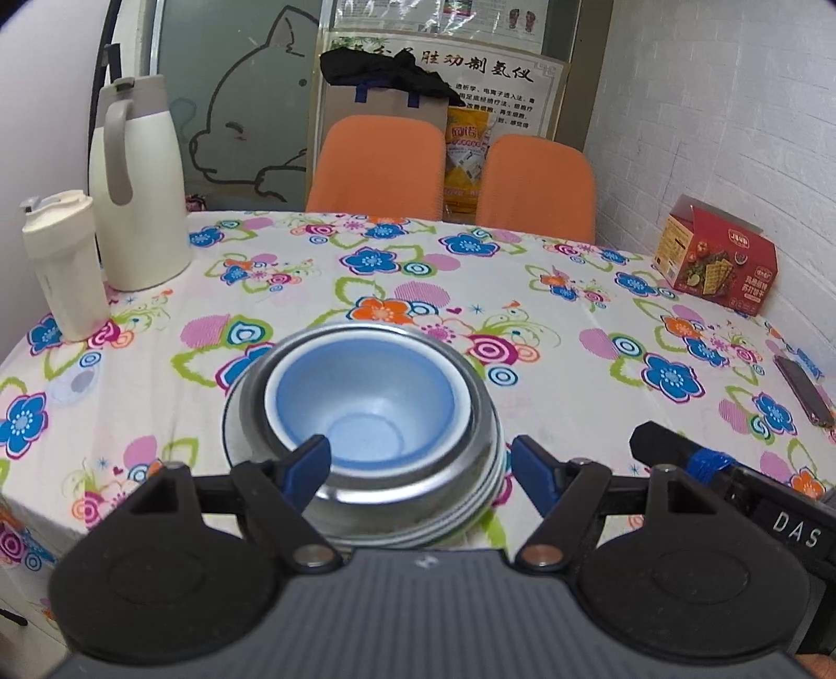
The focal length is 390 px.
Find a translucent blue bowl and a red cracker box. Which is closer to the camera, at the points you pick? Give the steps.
Translucent blue bowl: pixel (390, 404), depth ≈ 25.6 cm
Red cracker box: pixel (712, 255), depth ≈ 53.3 cm
Depths: 25.6 < 53.3
Closer: translucent blue bowl
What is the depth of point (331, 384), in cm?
24.6
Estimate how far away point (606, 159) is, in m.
1.198
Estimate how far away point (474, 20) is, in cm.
104.8
